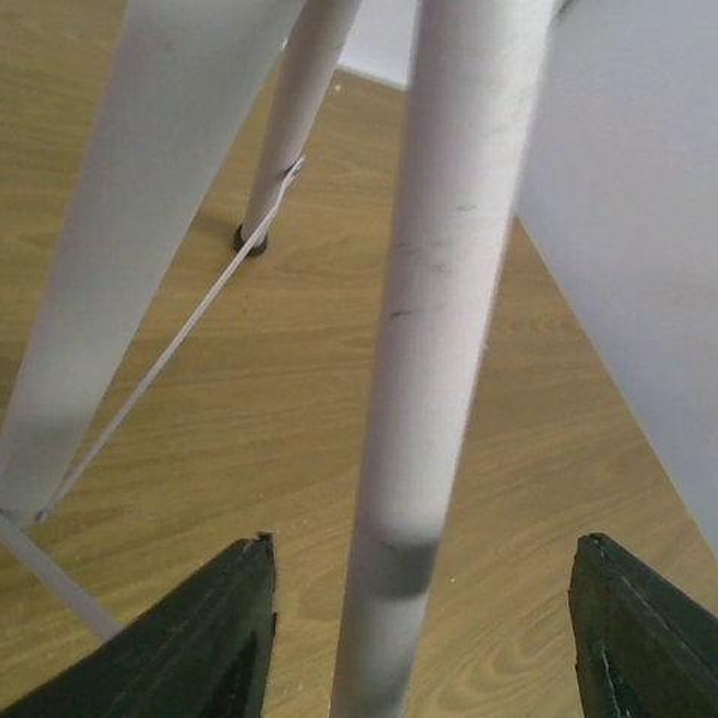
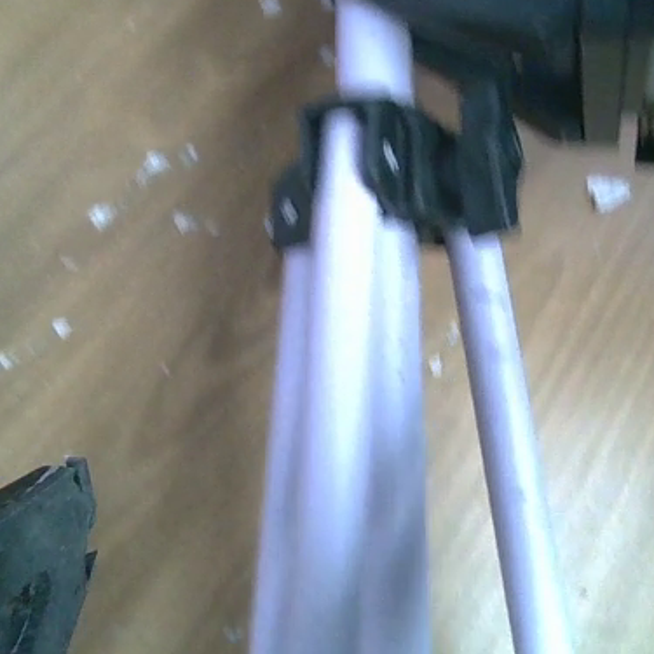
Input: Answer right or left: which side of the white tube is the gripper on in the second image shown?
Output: left
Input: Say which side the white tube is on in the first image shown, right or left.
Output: right
